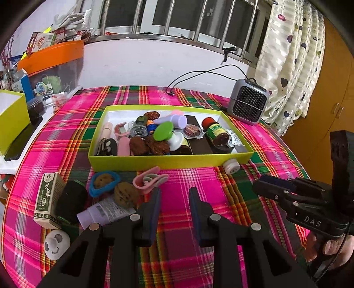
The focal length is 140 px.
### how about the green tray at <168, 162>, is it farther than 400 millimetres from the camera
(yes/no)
No

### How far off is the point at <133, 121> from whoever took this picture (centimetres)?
26.0

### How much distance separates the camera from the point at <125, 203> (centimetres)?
13.9

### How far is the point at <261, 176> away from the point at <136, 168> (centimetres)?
18.4

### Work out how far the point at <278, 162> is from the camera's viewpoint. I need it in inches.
11.1

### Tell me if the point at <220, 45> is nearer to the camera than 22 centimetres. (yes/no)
No

